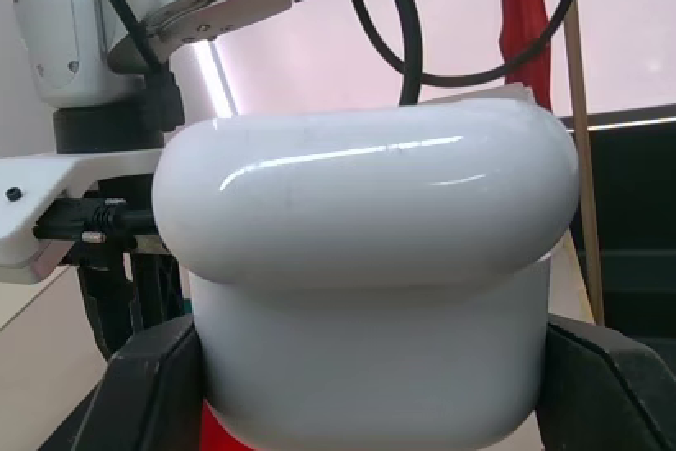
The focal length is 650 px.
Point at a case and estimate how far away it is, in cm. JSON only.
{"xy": [361, 266], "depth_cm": 7.7}
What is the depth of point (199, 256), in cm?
7.8
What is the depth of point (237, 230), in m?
0.075
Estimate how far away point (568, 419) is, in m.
0.084
